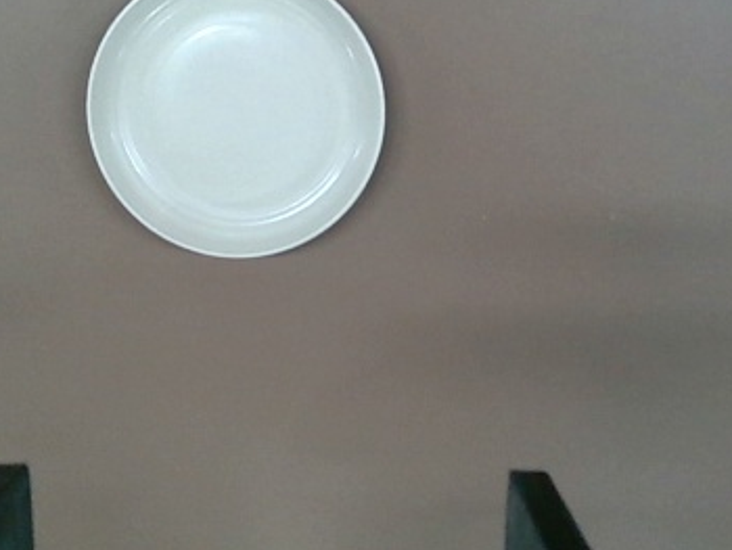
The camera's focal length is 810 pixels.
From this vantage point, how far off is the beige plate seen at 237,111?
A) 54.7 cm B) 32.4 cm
A) 54.7 cm
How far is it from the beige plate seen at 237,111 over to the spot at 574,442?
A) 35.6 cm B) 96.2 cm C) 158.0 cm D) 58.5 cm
A) 35.6 cm
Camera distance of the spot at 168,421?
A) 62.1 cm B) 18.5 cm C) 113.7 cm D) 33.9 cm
A) 62.1 cm
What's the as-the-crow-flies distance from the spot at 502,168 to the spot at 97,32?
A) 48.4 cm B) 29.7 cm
B) 29.7 cm
